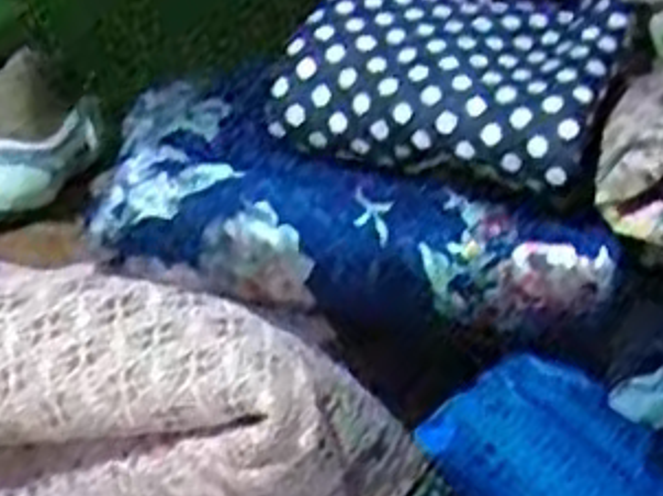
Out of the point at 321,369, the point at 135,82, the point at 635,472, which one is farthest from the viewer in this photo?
the point at 135,82

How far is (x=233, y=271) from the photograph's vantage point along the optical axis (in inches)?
28.10

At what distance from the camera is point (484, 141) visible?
640 millimetres

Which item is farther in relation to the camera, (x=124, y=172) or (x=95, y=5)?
(x=95, y=5)

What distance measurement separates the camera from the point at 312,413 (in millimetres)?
700

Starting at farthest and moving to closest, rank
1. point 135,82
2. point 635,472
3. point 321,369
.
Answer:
1. point 135,82
2. point 321,369
3. point 635,472

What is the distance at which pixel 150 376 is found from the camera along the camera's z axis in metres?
0.690

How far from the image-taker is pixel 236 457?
0.679m

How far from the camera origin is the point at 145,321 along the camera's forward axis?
71.1 centimetres

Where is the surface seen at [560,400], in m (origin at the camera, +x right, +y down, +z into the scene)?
(0.120, 0.080, 0.670)

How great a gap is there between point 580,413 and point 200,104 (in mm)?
273

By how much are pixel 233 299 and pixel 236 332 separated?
24 millimetres

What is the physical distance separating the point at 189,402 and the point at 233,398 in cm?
2.5

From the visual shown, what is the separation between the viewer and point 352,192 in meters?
0.689

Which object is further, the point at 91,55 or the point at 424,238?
the point at 91,55

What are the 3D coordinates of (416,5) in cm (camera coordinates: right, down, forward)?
(4.7, -13.4, 71.5)

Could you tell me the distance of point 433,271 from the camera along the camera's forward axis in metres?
0.676

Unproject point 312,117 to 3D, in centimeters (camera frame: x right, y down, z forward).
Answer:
(-1.0, -6.9, 68.3)

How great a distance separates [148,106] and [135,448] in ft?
0.638

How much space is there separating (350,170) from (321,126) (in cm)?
2.8

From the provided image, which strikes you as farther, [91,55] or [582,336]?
[91,55]

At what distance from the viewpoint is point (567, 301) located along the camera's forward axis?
661 millimetres

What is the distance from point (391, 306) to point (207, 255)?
10.6cm
